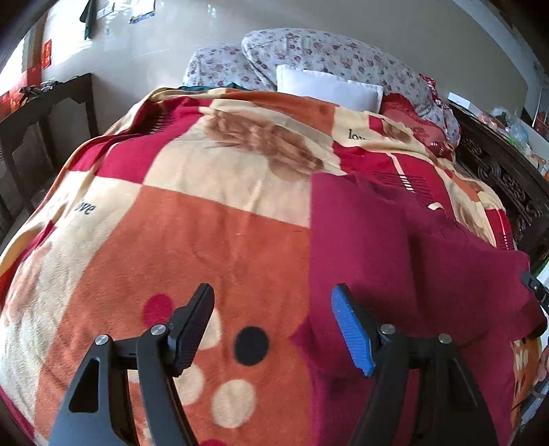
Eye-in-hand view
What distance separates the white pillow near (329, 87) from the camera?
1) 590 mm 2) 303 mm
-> 1)
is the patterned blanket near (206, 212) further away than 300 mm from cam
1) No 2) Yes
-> 1)
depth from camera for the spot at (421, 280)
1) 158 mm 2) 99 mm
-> 1)
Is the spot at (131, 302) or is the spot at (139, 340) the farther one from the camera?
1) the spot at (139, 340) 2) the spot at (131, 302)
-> 2)
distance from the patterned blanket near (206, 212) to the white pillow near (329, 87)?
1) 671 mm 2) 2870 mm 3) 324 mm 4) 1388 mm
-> 1)
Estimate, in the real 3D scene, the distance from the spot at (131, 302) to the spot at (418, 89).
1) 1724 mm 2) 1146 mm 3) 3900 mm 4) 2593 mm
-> 2)
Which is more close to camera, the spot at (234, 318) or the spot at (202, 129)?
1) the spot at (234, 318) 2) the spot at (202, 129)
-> 1)
